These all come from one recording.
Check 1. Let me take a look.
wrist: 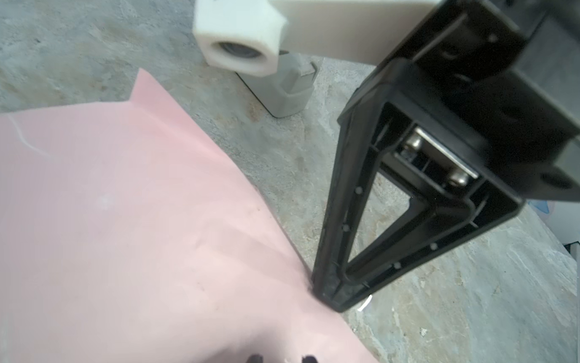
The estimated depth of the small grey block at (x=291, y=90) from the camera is 0.266 meters.
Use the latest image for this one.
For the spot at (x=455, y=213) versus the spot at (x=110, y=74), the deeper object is the spot at (x=110, y=74).
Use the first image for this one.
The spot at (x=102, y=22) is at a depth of 0.239 meters.
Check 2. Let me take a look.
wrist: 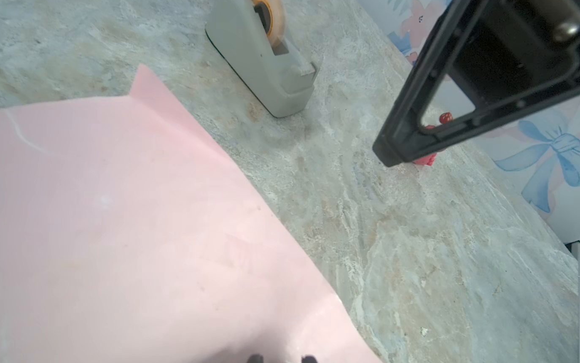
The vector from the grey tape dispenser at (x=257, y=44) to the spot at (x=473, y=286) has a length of 0.314 meters.
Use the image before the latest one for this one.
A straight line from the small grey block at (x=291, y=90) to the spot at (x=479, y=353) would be 0.286 meters long.
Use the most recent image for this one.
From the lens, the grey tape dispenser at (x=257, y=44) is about 0.263 meters away.
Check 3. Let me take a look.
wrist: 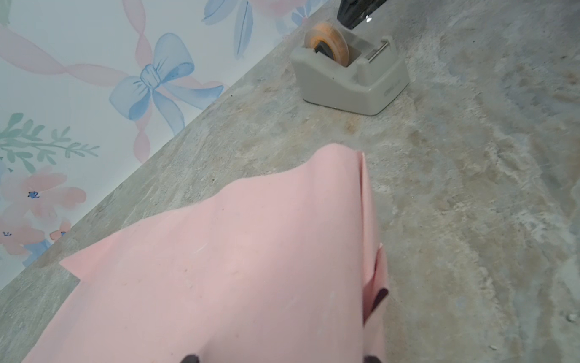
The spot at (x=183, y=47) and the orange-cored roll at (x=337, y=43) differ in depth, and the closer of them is the orange-cored roll at (x=337, y=43).
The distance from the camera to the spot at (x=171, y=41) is 0.455 meters.
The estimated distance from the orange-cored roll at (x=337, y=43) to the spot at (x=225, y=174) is 0.170 meters.
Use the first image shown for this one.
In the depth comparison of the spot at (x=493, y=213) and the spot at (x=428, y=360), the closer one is the spot at (x=493, y=213).
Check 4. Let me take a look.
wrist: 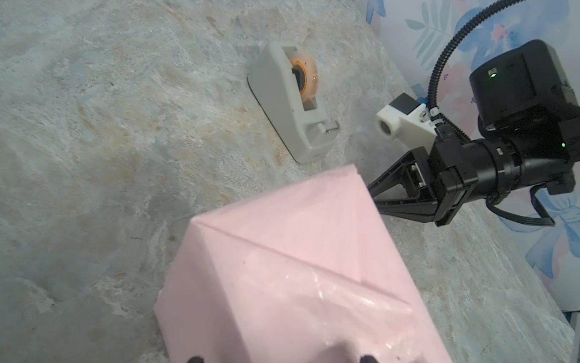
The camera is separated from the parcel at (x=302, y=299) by 0.090 meters.
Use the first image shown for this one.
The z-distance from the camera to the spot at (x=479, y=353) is 0.254 meters.
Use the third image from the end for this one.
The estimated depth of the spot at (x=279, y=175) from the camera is 0.245 meters.
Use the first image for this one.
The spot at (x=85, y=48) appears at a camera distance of 0.218 meters.
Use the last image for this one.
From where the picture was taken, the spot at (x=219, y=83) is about 0.306 meters away.
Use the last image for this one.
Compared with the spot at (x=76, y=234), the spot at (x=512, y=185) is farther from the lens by 0.096 meters.
